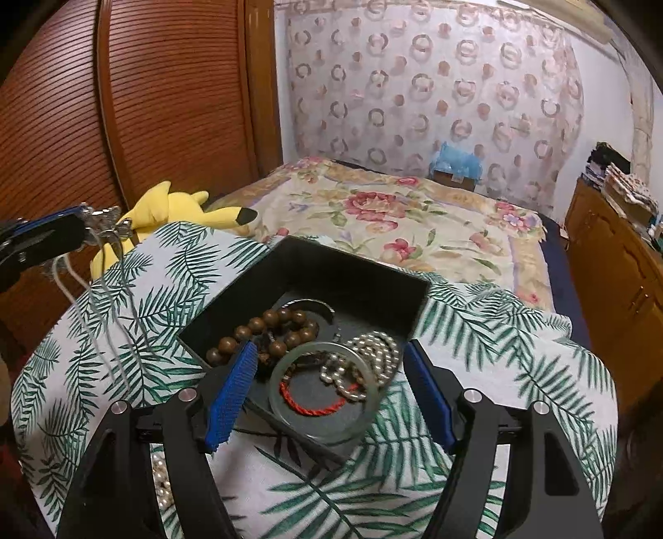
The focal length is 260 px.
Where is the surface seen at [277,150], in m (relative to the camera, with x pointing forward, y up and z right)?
(2.085, 1.174, -0.487)

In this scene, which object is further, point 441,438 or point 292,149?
point 292,149

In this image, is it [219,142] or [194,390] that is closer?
[194,390]

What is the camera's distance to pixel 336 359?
0.603 ft

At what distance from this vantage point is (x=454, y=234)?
0.837 metres

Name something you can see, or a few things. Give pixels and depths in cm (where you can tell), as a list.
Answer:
- pale green bangle (323, 394)
- palm-leaf cloth (497, 353): 18.2 cm
- wooden bead bracelet (265, 328)
- black tray (356, 265): 19.3 cm
- bed (414, 216): 93.3 cm

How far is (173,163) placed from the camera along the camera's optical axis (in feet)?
2.640

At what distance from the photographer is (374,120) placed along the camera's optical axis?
165.1 centimetres

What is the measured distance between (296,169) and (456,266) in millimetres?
940

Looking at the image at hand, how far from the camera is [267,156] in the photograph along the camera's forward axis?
1303 millimetres

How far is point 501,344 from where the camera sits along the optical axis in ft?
0.614

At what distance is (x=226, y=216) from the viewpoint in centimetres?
68.1

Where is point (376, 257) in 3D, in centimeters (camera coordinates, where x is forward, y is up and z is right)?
(73.4, 6.5, 13.5)

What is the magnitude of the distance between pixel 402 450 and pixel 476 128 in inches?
76.93

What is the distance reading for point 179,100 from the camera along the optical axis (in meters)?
0.688

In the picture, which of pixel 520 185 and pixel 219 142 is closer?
pixel 219 142

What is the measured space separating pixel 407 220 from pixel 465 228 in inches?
9.26

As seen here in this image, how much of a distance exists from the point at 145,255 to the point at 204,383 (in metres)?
0.340
